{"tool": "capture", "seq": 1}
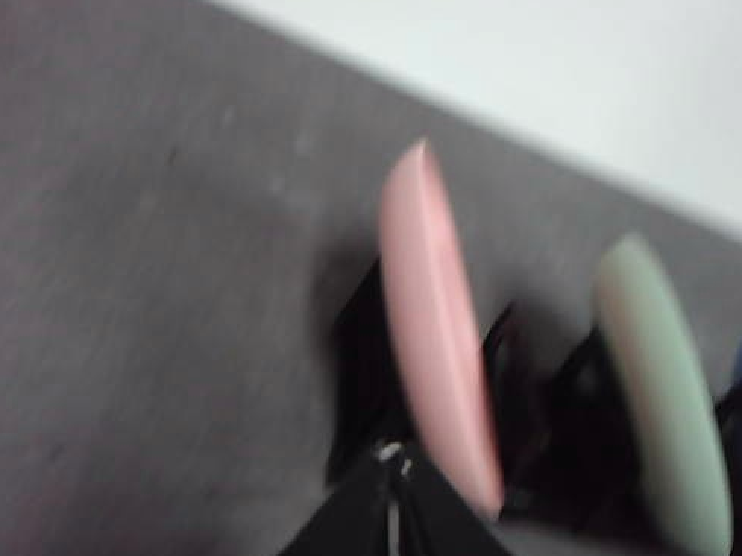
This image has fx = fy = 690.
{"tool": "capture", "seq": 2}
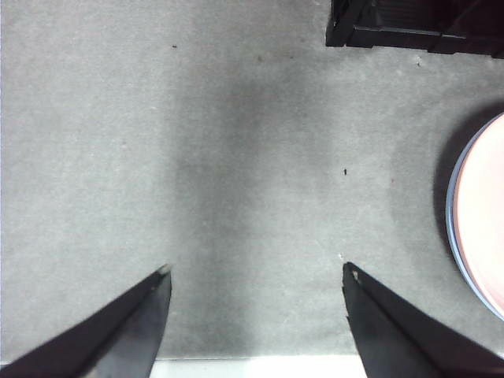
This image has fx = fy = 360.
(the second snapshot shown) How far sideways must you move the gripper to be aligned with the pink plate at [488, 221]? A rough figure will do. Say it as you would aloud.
Right twenty centimetres
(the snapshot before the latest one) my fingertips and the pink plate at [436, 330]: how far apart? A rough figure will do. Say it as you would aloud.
Sixteen centimetres
